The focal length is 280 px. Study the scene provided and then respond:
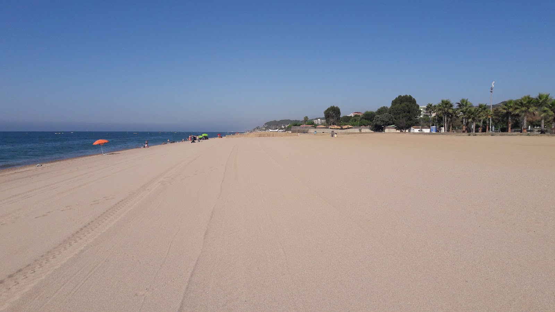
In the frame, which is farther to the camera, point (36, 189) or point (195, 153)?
point (195, 153)

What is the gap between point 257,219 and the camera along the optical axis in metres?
4.80

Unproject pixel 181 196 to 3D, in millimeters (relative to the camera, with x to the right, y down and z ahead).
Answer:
(-2257, 959, 6680)

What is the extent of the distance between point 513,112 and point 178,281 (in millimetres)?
51543

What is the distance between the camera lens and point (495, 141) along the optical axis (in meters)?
22.5

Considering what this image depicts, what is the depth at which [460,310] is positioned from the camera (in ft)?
7.76

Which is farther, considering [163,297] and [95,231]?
[95,231]

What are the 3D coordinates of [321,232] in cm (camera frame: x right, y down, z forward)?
(63, 112, 412)

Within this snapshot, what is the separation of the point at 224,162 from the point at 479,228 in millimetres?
10945

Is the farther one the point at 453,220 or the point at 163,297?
the point at 453,220

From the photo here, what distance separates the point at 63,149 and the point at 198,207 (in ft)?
118

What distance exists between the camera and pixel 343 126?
77.3m

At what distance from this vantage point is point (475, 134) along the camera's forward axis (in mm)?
35219

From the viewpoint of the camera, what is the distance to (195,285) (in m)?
2.84

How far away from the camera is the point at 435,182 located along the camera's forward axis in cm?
720

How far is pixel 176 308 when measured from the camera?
2508 mm

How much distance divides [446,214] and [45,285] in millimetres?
5499

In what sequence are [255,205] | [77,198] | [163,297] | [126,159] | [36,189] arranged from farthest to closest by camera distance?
[126,159] > [36,189] > [77,198] > [255,205] > [163,297]

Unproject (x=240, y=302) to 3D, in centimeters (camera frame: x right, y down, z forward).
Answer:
(-34, 133, 258)

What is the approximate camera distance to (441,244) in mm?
3574

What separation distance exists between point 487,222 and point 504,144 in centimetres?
2005

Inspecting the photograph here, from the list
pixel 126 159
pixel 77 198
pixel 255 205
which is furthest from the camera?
pixel 126 159

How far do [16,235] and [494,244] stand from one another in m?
6.85
